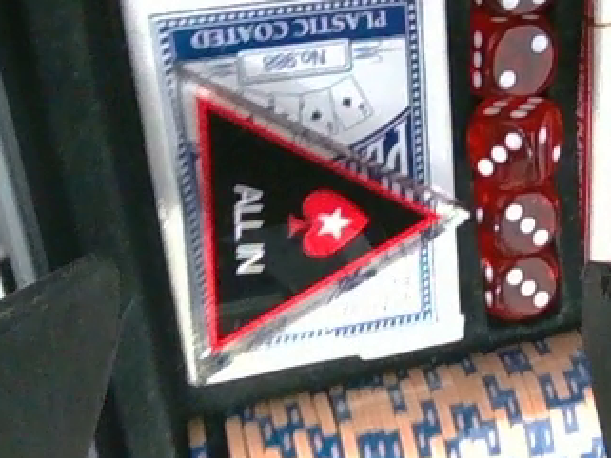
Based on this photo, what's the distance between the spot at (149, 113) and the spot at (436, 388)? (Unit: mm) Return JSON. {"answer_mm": 95}
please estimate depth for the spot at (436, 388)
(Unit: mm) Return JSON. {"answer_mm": 202}
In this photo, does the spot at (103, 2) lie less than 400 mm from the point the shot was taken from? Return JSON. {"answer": true}
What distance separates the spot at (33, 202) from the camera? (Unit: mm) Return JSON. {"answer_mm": 147}
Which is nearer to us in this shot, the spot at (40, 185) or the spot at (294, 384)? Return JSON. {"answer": "spot at (40, 185)"}
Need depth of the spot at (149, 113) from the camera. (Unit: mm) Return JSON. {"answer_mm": 167}
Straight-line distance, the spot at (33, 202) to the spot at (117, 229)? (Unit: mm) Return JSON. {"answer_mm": 19}
